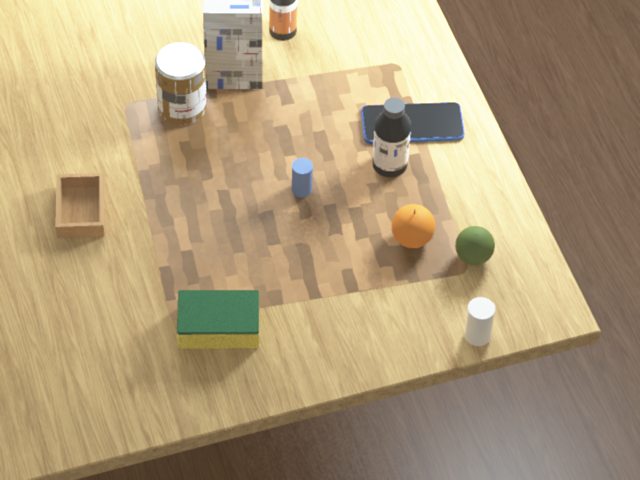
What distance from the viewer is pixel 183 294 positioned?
111.97 inches

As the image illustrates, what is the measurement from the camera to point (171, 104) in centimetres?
304.8

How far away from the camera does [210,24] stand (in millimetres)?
3020

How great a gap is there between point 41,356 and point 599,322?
3.907 ft

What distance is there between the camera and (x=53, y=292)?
289.1cm

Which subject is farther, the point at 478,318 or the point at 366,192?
the point at 366,192

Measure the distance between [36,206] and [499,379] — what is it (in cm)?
96.2

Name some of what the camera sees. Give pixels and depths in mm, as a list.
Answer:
- tray (80,205): 2984 mm

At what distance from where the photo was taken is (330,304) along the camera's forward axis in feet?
9.477

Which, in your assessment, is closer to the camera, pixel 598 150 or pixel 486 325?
pixel 486 325

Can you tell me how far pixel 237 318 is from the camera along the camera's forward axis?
9.255 ft

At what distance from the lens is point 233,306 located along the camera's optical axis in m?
2.833

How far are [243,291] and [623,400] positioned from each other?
3.105ft

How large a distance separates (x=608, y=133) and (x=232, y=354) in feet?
4.299

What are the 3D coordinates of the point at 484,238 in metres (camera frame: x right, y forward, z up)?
(0.233, 2.899, 0.002)

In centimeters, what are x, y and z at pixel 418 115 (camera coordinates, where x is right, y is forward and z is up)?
(14.9, 309.9, 18.8)

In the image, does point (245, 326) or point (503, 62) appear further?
point (503, 62)

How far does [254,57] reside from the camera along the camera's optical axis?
3077mm
